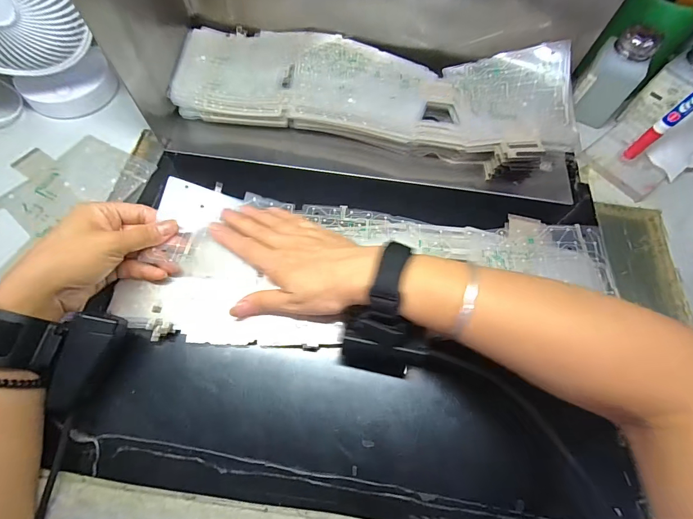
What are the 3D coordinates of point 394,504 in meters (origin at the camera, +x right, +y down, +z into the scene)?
(0.036, 0.187, 0.268)

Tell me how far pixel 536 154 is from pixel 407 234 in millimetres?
167

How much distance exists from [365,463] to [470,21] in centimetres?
46.2

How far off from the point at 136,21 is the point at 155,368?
325mm

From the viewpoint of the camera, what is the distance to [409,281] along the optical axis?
0.256 m

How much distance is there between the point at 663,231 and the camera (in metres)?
0.390

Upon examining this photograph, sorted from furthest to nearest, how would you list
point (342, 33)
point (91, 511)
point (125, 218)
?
point (342, 33)
point (125, 218)
point (91, 511)

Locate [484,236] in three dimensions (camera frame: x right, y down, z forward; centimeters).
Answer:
(14.2, -2.4, 36.1)

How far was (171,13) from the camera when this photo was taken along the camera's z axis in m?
0.389

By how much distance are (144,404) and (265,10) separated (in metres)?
0.437

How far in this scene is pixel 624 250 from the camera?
37.7 centimetres

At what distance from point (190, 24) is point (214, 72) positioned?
0.247ft

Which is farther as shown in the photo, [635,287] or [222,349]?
[635,287]

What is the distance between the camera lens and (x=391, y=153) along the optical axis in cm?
41.6

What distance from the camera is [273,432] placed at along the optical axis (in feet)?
0.919

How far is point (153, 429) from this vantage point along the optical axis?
28.2cm

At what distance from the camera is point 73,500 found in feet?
0.854

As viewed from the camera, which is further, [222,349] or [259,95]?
[259,95]

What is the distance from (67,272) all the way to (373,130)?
0.310 meters

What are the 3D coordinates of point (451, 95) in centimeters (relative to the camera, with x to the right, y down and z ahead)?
(12.5, -19.5, 41.8)

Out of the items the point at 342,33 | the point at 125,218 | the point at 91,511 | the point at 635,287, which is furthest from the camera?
the point at 342,33

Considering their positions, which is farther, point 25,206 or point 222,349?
point 25,206

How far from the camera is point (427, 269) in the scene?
0.839 feet
